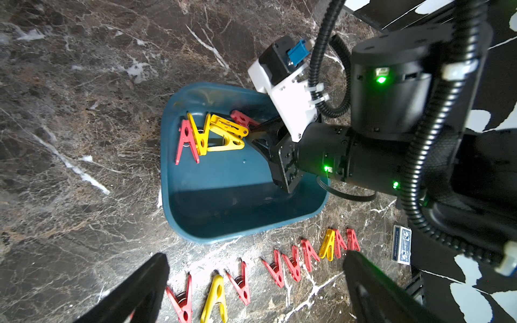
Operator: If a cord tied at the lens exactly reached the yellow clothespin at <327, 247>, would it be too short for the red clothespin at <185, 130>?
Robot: no
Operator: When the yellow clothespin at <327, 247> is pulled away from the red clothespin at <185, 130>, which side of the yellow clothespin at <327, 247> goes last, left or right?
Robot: left
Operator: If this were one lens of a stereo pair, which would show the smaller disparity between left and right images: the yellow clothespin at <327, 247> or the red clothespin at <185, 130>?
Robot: the yellow clothespin
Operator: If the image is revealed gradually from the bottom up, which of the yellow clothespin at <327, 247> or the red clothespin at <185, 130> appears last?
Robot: the red clothespin
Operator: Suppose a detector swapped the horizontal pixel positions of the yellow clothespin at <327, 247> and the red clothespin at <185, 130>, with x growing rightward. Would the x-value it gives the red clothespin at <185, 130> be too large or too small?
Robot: too large
